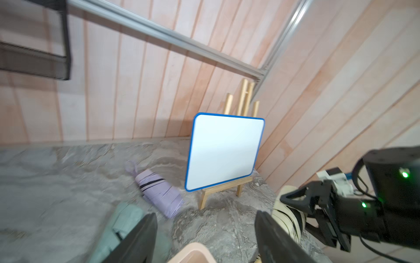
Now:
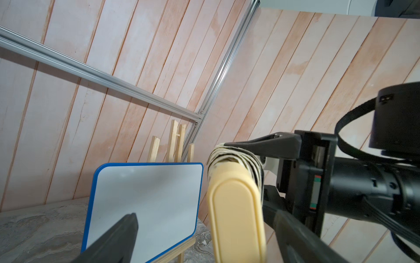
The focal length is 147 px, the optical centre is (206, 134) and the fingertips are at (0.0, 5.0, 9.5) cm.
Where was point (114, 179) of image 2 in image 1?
[205, 124]
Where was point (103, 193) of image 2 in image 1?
[199, 133]
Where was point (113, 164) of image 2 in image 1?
[204, 113]
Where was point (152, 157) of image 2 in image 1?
[226, 111]
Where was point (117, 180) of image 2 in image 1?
[207, 125]
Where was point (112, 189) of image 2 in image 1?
[204, 131]
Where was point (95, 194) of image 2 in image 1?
[194, 133]
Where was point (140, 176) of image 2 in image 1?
[221, 125]
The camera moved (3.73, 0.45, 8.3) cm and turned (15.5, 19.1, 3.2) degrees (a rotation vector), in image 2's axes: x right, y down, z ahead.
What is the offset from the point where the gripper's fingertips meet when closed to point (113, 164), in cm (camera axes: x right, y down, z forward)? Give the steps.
Same point in image 1: (204, 113)
Lens distortion: small
With the camera's turn undone = (204, 113) rotated by (-15.5, -19.1, -3.2) degrees = (152, 155)
Shift in x = 152 − 113 = 39 px
Pixels from centre = 152 − 206 = -54 px
Depth = (focal length × move right − pixels from centre × move ahead) ÷ shift = (147 × 3.73 − (-54) × 8.3) ÷ 39 = (548.31 − (-448.2)) ÷ 39 = 996.51 ÷ 39 = 25.6 cm
Right of the camera ≈ -16.2 cm
Down from the camera ≈ 4.9 cm
From the fingertips = (right, down, depth) − fingertips = (-16.2, 4.9, 25.6) − (0.0, 5.0, 9.5) = (-16.2, -0.1, 16.1) cm
Between the fingers? no
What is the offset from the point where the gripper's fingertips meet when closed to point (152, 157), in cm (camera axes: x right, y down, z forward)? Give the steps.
Same point in image 1: (226, 111)
Lens distortion: small
With the camera's turn undone = (226, 111) rotated by (-15.5, -19.1, -3.2) degrees = (176, 152)
Shift in x = 176 − 152 = 24 px
Pixels from centre = 176 − 206 = -30 px
Depth = (focal length × move right − pixels from centre × move ahead) ÷ shift = (147 × 3.73 − (-30) × 8.3) ÷ 24 = (548.31 − (-249)) ÷ 24 = 797.31 ÷ 24 = 33.2 cm
Right of the camera ≈ -12.1 cm
Down from the camera ≈ 4.8 cm
From the fingertips = (right, down, depth) − fingertips = (-12.1, 4.8, 33.2) − (0.0, 5.0, 9.5) = (-12.1, -0.2, 23.7) cm
Between the fingers? no
